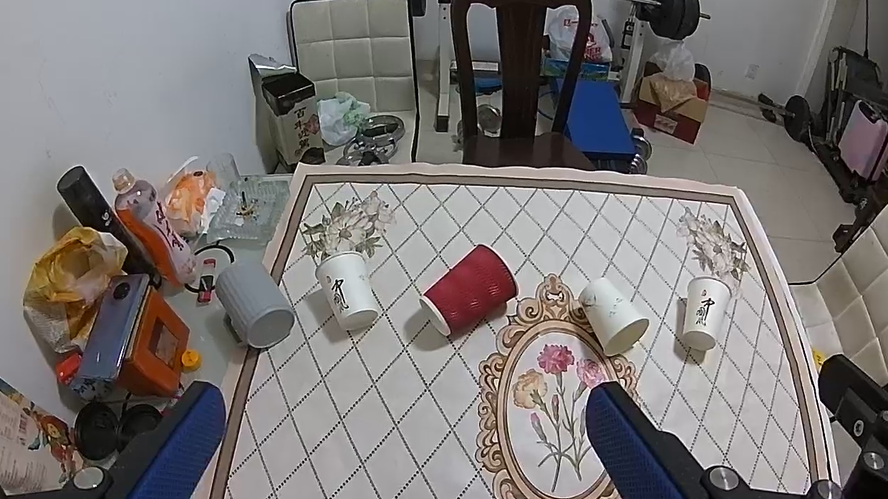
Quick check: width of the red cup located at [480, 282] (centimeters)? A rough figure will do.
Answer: Maybe 7 cm.
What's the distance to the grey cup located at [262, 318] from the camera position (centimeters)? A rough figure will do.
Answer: 53 cm.
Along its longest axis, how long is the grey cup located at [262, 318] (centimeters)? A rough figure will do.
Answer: Around 12 cm long.
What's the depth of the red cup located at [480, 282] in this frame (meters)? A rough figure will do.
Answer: Close to 0.53 m.
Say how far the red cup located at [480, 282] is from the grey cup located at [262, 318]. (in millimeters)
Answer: It comes to 275 mm.
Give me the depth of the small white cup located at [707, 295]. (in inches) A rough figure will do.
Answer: I'd estimate 20 in.
